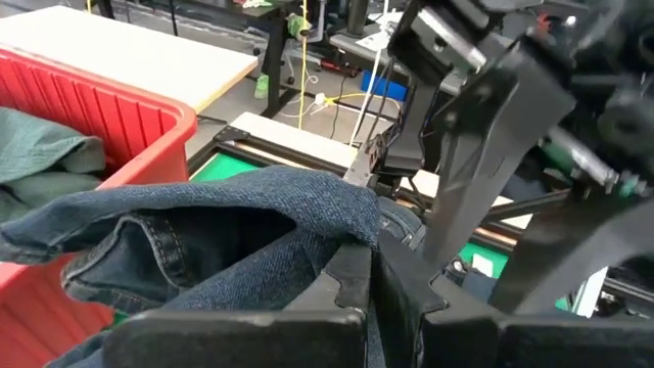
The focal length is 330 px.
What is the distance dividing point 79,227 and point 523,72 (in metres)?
0.184

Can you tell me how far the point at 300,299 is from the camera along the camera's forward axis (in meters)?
0.063

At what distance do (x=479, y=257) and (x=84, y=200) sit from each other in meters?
0.613

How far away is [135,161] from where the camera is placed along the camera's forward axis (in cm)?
35.1

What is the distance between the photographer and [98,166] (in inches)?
18.57

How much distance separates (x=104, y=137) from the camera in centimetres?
49.5

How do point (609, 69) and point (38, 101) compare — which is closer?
point (609, 69)

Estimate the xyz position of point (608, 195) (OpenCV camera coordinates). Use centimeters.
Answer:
(11.6, 0.3, 13.7)

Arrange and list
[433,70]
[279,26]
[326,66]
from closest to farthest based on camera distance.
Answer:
1. [433,70]
2. [279,26]
3. [326,66]

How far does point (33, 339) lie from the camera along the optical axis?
299mm

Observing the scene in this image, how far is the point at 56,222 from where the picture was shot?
0.441 ft

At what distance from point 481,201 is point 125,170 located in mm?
344

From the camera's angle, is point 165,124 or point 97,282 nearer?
point 97,282

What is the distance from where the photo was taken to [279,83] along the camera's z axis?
243.2cm

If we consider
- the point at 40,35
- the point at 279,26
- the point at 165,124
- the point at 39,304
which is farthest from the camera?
the point at 279,26

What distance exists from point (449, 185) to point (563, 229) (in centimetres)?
5.3

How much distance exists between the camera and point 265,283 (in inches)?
4.38

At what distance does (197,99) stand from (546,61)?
0.836 m

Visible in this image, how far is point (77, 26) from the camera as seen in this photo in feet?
3.513

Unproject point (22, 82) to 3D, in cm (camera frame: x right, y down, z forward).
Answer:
(-44.7, -15.4, 47.7)

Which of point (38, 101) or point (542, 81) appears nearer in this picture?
point (542, 81)

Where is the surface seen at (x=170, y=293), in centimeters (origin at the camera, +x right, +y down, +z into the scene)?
(-6.9, 4.6, 14.1)
